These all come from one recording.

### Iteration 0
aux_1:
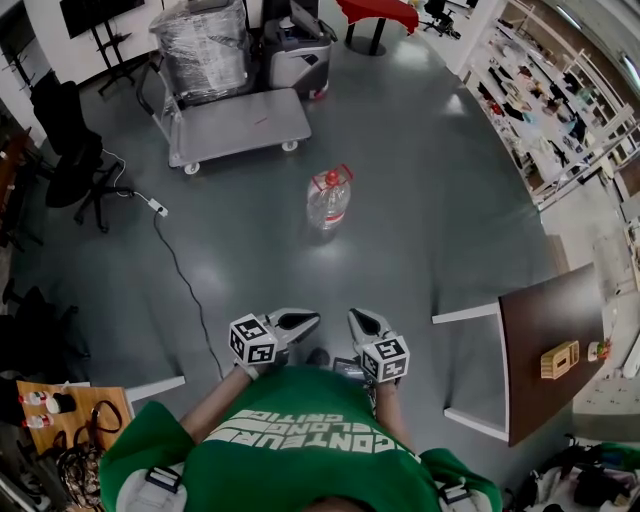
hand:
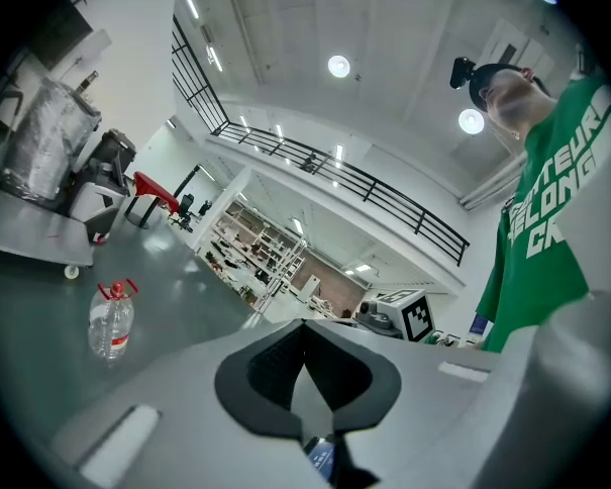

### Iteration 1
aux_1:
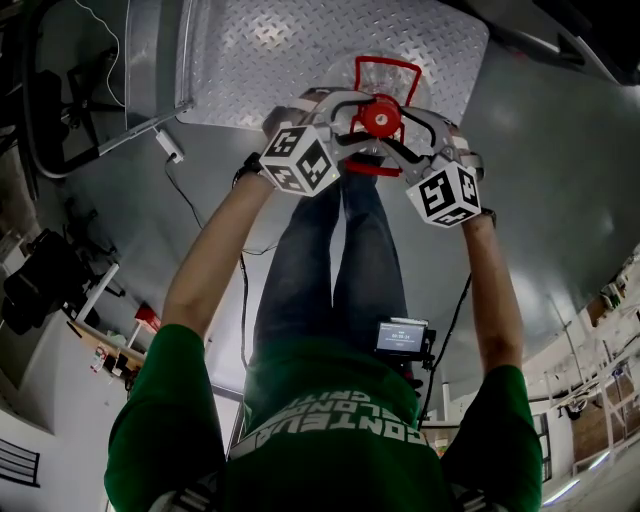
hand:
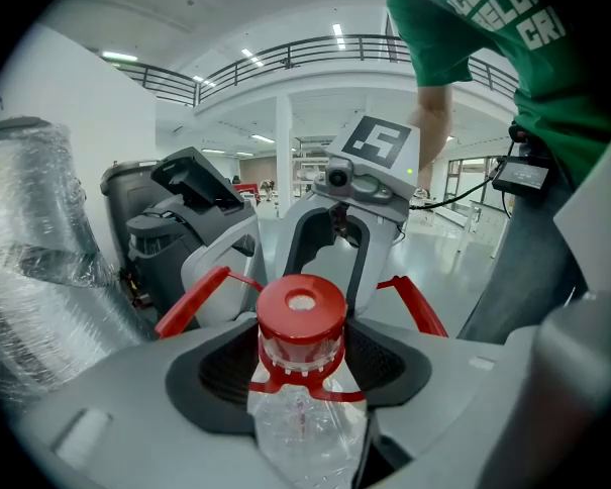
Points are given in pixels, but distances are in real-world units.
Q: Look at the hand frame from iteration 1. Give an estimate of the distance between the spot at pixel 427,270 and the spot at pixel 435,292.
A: about 1.0 feet
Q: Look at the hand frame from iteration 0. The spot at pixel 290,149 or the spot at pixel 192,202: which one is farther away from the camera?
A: the spot at pixel 192,202
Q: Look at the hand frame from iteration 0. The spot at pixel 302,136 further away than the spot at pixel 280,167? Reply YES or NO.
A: YES
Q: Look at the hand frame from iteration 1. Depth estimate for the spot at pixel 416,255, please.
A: about 4.9 feet
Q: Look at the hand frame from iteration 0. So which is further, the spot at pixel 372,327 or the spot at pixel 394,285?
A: the spot at pixel 394,285
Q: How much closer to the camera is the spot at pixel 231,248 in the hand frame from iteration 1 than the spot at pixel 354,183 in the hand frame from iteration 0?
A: 8.6 feet
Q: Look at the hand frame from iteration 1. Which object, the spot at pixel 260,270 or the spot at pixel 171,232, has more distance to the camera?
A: the spot at pixel 260,270
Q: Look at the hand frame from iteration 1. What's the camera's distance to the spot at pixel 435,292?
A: about 3.3 feet
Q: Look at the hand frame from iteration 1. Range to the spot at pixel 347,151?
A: about 0.4 feet
